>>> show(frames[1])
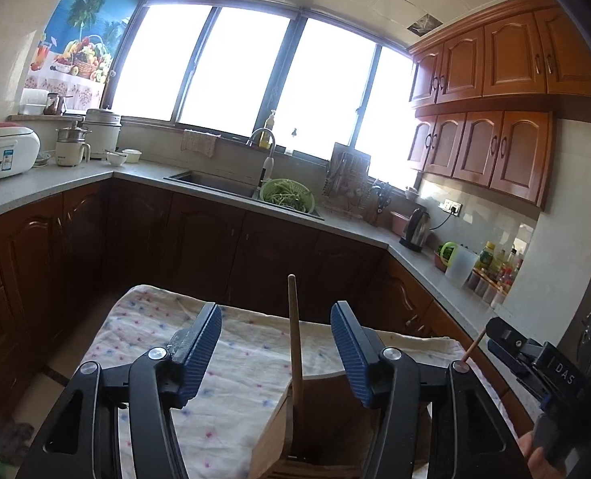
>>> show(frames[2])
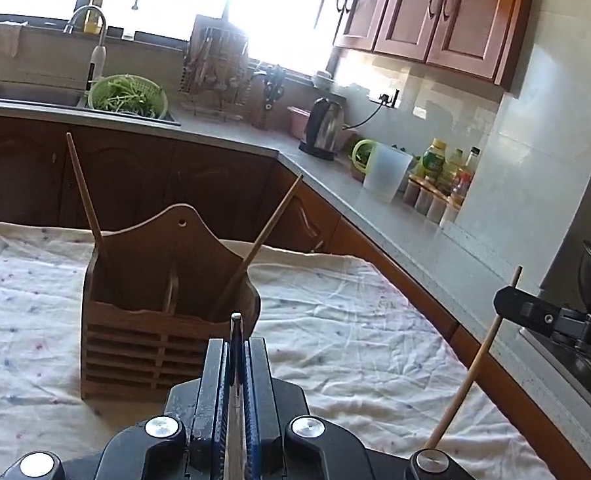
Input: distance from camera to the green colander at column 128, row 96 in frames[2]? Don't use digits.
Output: four feet
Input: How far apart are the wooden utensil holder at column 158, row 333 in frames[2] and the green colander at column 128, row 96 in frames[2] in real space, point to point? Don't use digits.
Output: four feet
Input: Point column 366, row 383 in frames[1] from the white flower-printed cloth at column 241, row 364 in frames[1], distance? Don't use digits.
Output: one foot
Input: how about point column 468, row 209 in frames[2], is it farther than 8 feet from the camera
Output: no
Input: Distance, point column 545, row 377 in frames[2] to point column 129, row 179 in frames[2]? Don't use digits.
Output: four feet
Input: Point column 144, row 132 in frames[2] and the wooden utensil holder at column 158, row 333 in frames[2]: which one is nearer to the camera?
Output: the wooden utensil holder at column 158, row 333 in frames[2]
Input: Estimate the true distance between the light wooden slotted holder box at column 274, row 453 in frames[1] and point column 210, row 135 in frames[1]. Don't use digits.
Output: five feet
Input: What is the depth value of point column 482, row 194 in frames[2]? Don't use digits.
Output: three feet
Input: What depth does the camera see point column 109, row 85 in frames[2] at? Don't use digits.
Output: four feet
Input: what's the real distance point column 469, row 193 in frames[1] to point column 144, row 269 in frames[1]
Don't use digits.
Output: seven feet
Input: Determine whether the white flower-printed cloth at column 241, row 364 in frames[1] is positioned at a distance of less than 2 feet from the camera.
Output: yes
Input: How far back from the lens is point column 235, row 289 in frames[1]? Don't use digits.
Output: four feet
